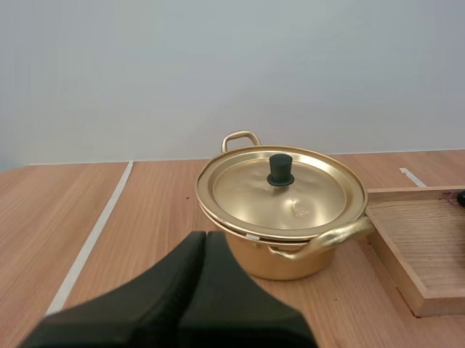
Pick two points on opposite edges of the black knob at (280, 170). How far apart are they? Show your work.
True span ≈ 3.2 cm
Edges: (280, 154), (280, 185)
Span in the image = 185 − 154 = 31 px
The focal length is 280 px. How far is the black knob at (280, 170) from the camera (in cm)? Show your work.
Depth = focal length × true span / span in the image = 280 × 3.2 / 31 = 28.9 cm
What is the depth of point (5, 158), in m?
0.48
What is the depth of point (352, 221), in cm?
21.5
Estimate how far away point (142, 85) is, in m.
0.43
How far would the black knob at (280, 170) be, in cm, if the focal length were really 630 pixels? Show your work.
Depth = focal length × true span / span in the image = 630 × 3.2 / 31 = 65.0 cm
